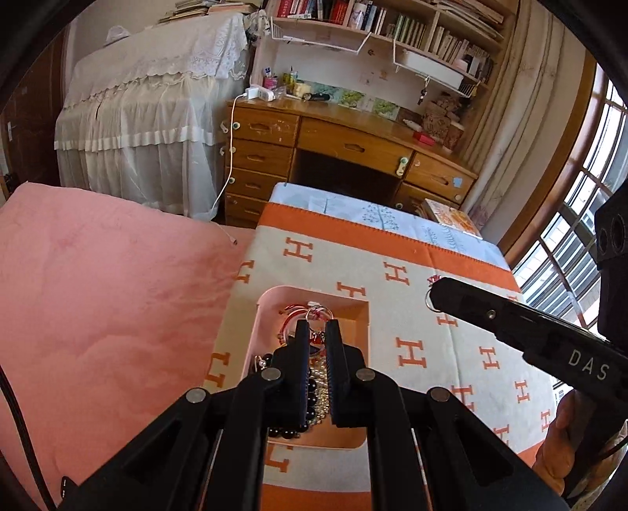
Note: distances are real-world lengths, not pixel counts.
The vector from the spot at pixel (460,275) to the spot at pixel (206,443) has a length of 523 millimetres.
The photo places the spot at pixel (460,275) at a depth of 445 millimetres.
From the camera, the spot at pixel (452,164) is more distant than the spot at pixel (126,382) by 577 millimetres.
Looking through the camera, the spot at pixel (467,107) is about 935 millimetres away.
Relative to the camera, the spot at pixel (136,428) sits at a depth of 246 millimetres.
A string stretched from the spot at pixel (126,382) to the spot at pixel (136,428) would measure 86 millimetres.
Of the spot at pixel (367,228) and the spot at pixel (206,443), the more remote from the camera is the spot at pixel (367,228).
